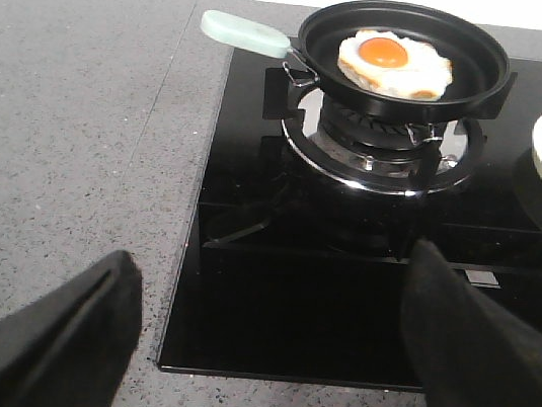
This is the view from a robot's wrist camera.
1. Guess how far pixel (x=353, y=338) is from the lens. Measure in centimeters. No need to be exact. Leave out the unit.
30
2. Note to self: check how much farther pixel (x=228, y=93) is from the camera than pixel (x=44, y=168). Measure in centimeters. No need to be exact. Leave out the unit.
9
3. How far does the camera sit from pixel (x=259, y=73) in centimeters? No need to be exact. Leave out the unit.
51
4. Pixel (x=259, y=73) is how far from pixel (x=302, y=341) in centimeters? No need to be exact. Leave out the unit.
30
